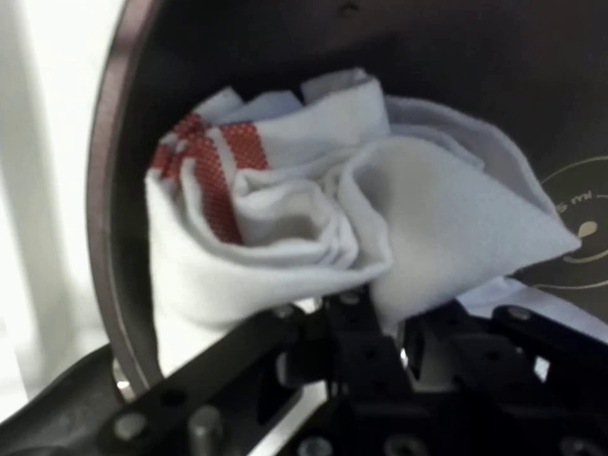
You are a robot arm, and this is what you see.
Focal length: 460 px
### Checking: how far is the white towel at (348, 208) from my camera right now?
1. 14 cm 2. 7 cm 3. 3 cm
1.

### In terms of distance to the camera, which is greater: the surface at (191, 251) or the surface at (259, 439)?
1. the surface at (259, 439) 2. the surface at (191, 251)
2.

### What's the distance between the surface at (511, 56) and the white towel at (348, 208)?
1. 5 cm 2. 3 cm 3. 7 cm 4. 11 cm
3.

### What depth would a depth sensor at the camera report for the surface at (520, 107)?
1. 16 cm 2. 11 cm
1.

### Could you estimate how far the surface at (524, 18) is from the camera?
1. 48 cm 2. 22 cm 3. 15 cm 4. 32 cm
3.

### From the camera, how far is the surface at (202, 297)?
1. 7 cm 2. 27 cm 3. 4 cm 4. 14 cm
4.

